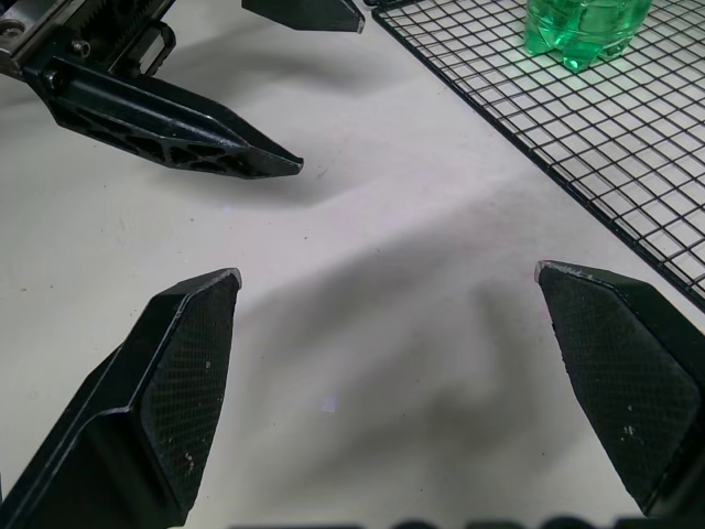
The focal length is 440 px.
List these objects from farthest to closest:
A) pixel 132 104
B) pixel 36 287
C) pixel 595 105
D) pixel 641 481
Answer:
pixel 595 105 → pixel 36 287 → pixel 132 104 → pixel 641 481

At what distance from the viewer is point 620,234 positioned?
0.583 feet

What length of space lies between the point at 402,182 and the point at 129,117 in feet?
0.369

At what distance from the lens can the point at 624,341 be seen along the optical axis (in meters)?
0.072

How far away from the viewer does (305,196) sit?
0.190 m

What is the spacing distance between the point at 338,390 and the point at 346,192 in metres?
0.089

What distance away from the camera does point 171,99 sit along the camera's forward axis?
0.127 metres

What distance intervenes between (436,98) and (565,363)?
175 millimetres

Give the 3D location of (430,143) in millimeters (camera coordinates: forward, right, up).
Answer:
(210, 40, 58)

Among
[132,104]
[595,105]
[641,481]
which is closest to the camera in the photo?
[641,481]

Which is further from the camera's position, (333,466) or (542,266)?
(333,466)

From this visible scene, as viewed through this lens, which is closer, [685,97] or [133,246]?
[133,246]

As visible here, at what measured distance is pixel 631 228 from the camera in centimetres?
17.9

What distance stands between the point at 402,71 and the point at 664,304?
20.9 centimetres

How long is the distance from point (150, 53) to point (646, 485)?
178 millimetres

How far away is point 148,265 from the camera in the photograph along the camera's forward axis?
0.562ft

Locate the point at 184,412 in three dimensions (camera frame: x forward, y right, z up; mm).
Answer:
(70, -26, -24)

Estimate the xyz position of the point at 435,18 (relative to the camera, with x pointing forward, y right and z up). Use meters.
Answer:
(0.275, 0.056, 0.156)

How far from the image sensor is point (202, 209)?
18.6 cm

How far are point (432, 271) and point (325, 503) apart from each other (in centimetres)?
8.8

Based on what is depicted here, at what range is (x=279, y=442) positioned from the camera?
13.2 cm

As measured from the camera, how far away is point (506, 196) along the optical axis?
0.624ft

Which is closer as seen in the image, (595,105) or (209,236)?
(209,236)
